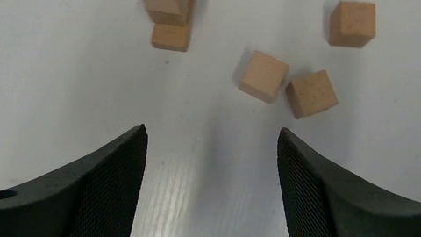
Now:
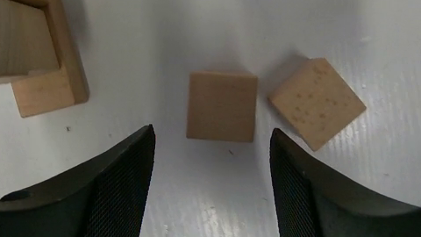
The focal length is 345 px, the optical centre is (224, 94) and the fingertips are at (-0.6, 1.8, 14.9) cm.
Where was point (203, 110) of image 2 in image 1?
[254, 70]
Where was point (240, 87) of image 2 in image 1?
[278, 66]
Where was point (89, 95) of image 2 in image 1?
[187, 48]
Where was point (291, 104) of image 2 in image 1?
[301, 85]
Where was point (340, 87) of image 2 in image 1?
[328, 87]
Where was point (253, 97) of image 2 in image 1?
[282, 73]
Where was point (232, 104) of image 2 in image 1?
[270, 73]
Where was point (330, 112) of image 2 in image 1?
[319, 97]
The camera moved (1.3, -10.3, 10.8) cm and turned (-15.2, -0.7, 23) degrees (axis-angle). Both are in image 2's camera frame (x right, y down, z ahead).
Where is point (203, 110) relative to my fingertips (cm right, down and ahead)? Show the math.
Same point in image 1: (254, 70)
Lens distortion: small
With the camera's turn undone = (254, 70) rotated by (15.2, 0.7, -23) degrees = (229, -35)
Shift in y = -35 - 110 = -145 px
Pixels from centre = -35 - 94 = -129 px
Depth = (focal length * move down - pixels from centre * move ahead) / shift = (345 * (-10.3) - (-129) * 10.8) / (-145) = (-3553.5 - (-1393.2)) / (-145) = -2160.3 / (-145) = 14.9 cm
Right of the camera = (x - centre x) * depth / focal length = (203 - 224) * 14.9 / 345 = -0.9 cm
Down from the camera = (y - centre y) * depth / focal length = (110 - 94) * 14.9 / 345 = 0.7 cm
From the fingertips = (right, down, depth) - fingertips = (-0.9, 0.7, 14.9) - (-0.6, 1.8, 14.9) = (-0.3, -1.1, 0.0) cm
Would the fingertips close on that exact spot? maybe
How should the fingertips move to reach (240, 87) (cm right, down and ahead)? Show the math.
Same point in image 1: (278, 66)
Lens distortion: small
With the camera's turn undone = (278, 66) rotated by (15.2, 0.7, -23) degrees = (251, -50)
Shift in y = -50 - 87 = -137 px
Pixels from centre = -50 - 94 = -144 px
Depth = (focal length * move down - pixels from centre * move ahead) / shift = (345 * (-10.3) - (-144) * 10.8) / (-137) = (-3553.5 - (-1555.2)) / (-137) = -1998.3 / (-137) = 14.6 cm
Right of the camera = (x - centre x) * depth / focal length = (240 - 224) * 14.6 / 345 = 0.7 cm
Down from the camera = (y - centre y) * depth / focal length = (87 - 94) * 14.6 / 345 = -0.3 cm
From the fingertips = (right, down, depth) - fingertips = (0.7, -0.3, 14.6) - (-0.6, 1.8, 14.9) = (1.3, -2.1, -0.3) cm
Would the fingertips close on that exact spot? maybe
